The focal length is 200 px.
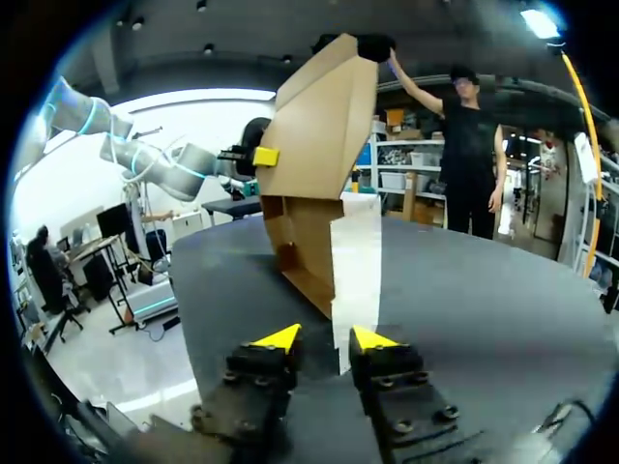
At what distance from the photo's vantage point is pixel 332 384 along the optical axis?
0.479 ft

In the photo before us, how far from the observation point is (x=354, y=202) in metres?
0.134

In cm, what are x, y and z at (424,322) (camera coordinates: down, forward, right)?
(8.8, 20.9, 11.9)

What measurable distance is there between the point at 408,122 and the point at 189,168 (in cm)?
274.3

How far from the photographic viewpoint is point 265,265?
0.386m

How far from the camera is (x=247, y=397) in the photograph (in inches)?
2.08

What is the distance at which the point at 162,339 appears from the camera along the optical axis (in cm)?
101.7

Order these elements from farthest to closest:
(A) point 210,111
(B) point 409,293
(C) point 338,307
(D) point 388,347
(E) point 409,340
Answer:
1. (A) point 210,111
2. (B) point 409,293
3. (E) point 409,340
4. (C) point 338,307
5. (D) point 388,347

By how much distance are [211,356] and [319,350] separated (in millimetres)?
117

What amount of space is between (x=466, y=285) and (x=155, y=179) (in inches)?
28.82

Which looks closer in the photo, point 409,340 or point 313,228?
point 409,340

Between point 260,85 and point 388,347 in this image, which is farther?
point 260,85

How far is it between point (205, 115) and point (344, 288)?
3374 millimetres

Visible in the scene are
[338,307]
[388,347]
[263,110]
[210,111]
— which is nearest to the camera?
[388,347]

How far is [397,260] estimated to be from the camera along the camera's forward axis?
1.236 ft

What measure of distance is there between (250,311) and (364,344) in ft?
0.658

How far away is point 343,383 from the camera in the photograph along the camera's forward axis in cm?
14.6

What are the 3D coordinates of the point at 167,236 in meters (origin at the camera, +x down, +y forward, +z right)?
(-0.173, 2.343, -2.296)

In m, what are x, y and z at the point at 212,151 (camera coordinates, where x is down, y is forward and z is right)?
(-0.246, 0.416, -0.283)

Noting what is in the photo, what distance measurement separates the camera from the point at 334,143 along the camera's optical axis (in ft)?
0.479

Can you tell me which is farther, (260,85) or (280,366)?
(260,85)

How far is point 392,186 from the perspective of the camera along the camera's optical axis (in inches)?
107.15
